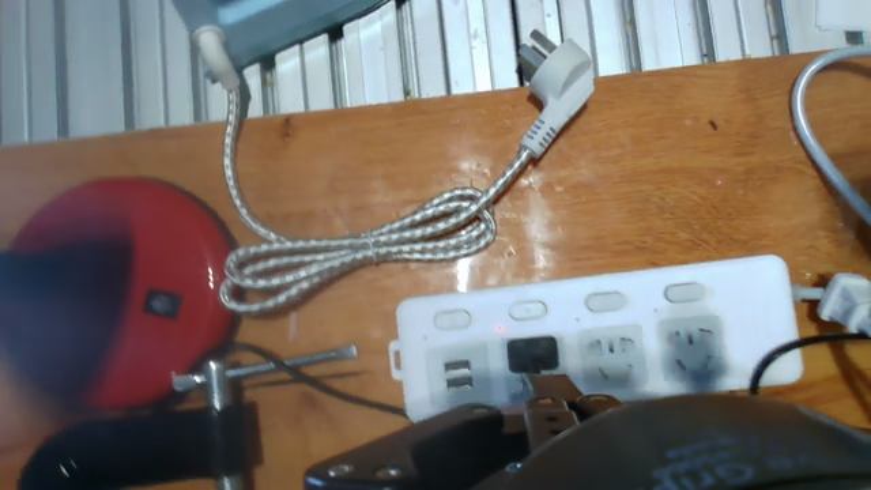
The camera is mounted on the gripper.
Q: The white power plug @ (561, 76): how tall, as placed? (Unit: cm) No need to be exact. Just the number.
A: 4
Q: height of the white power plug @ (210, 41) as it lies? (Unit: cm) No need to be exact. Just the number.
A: 5
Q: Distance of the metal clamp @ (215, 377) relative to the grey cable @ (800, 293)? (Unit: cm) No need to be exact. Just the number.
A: 33
